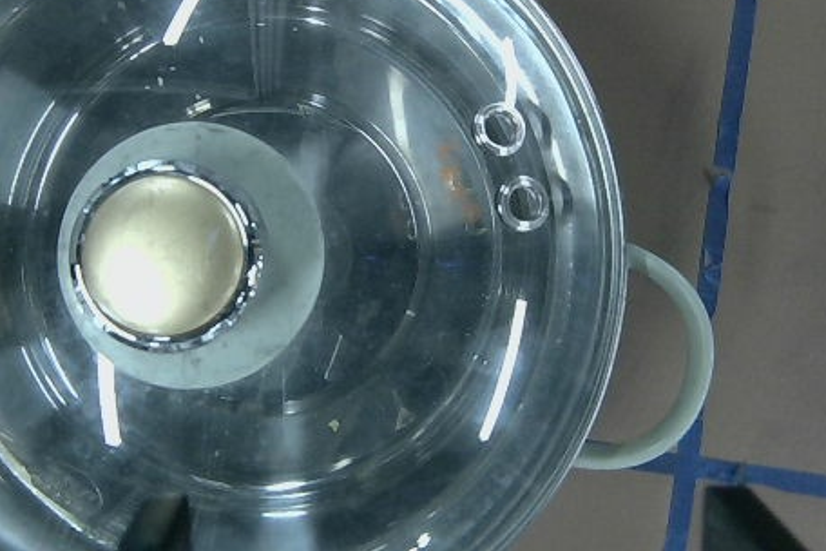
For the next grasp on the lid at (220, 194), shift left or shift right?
left
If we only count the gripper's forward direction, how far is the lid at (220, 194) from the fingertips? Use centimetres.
4.0 centimetres
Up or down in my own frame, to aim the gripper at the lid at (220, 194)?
up
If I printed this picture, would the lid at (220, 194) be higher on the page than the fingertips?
yes
